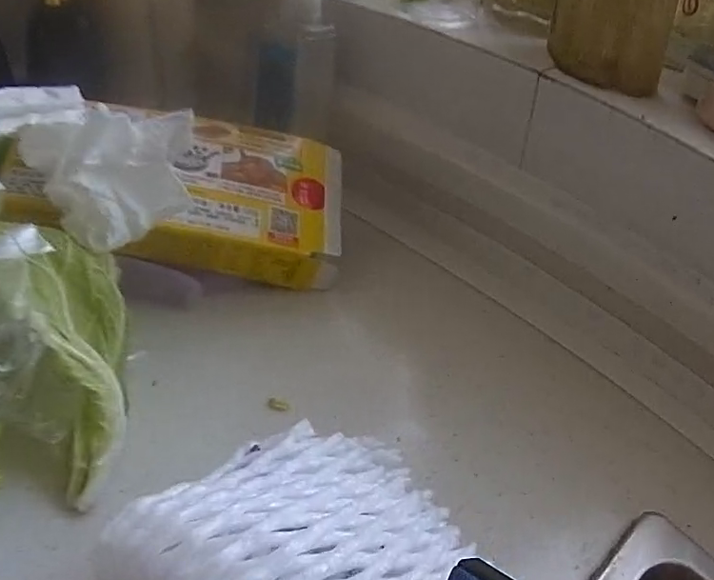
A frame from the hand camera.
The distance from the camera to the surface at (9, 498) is 23.4 centimeters.
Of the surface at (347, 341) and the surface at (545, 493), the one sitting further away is the surface at (347, 341).
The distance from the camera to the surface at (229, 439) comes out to 27.1 centimeters.
